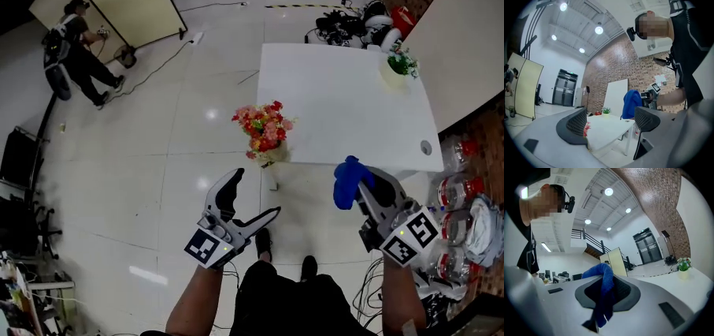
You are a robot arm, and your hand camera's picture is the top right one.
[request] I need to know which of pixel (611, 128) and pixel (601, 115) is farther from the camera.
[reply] Pixel (601, 115) lies farther out.
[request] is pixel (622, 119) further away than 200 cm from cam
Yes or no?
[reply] No.
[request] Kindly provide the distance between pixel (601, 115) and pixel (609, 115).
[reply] About 14.6 cm apart.
